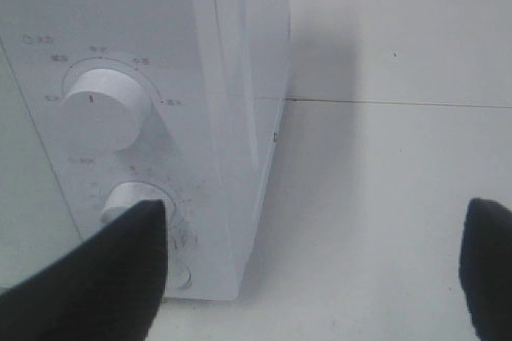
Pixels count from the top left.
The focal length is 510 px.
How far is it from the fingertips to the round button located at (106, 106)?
6.0 inches
